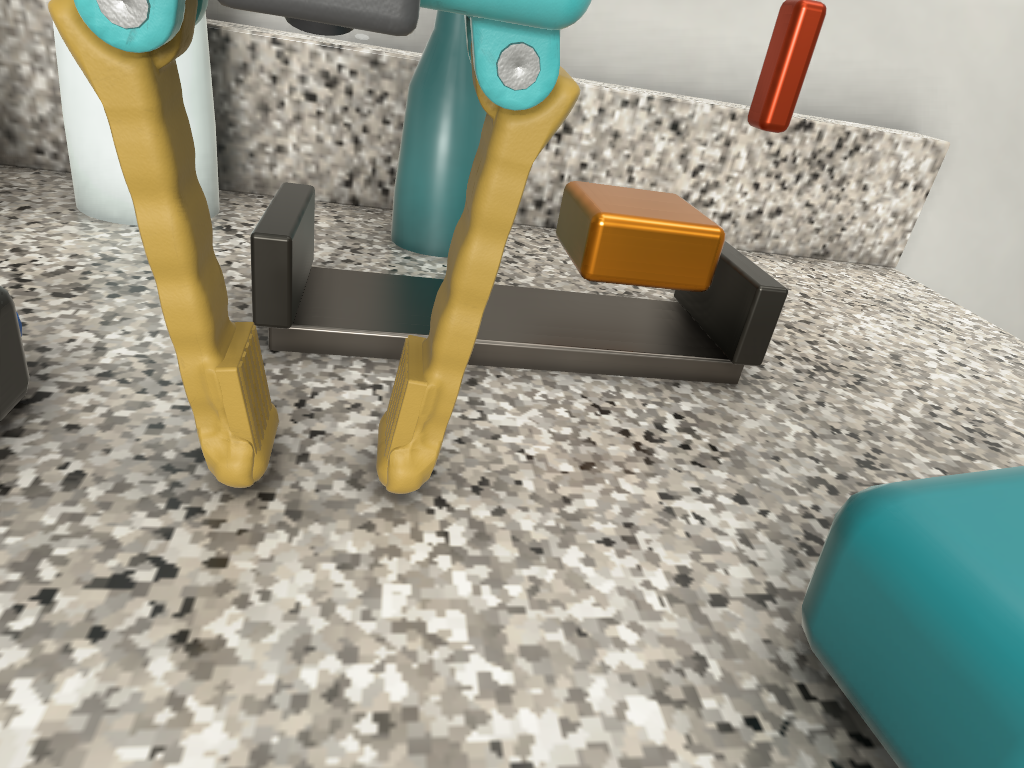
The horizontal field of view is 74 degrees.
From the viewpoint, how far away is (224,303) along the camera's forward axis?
0.607 feet

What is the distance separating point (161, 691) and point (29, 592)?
4.5cm

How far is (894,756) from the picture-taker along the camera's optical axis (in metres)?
0.147

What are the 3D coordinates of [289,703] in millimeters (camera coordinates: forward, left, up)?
(146, 47, -68)

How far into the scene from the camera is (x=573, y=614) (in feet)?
0.591

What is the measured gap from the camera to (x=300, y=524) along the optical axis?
0.194 metres

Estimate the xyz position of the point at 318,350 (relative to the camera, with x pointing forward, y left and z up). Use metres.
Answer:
(0.282, 0.080, 0.014)

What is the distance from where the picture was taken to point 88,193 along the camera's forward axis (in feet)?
1.224

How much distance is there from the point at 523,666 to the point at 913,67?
562 mm

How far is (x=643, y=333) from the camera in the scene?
32.4 cm

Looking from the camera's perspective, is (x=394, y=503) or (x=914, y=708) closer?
(x=914, y=708)

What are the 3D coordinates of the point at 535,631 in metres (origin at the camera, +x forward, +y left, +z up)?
(0.173, -0.006, -0.063)

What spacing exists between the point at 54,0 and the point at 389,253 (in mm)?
272

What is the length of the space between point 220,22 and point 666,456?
0.396m

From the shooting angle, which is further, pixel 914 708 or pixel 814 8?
pixel 814 8

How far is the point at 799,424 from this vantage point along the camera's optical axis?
0.294m

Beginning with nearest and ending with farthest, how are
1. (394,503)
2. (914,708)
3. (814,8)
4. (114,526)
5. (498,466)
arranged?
(914,708)
(114,526)
(394,503)
(498,466)
(814,8)

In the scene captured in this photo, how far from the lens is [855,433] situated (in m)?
0.295

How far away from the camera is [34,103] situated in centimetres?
41.9

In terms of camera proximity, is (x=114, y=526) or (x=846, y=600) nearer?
(x=846, y=600)

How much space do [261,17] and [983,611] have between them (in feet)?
1.623

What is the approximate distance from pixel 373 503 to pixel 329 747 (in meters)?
0.077

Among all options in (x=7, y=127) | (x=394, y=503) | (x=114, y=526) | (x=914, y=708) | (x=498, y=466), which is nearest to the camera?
(x=914, y=708)
